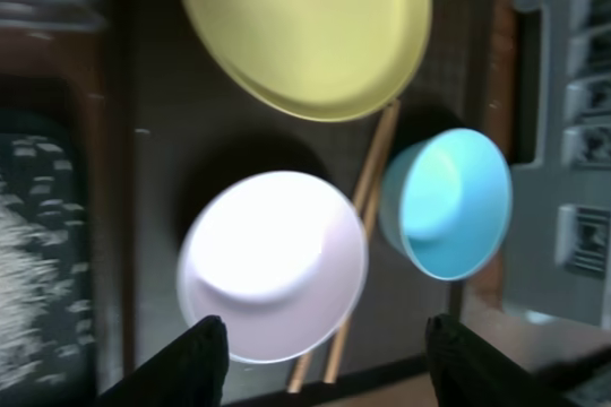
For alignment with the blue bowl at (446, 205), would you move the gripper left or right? right
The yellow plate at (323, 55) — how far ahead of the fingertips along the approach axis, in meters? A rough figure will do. 0.22 meters
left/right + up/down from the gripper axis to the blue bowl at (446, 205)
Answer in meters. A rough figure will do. 0.11 meters right and 0.08 meters down
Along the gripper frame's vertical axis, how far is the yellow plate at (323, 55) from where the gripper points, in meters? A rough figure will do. 0.05 meters up
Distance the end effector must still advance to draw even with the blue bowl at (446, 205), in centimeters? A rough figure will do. 23 centimeters
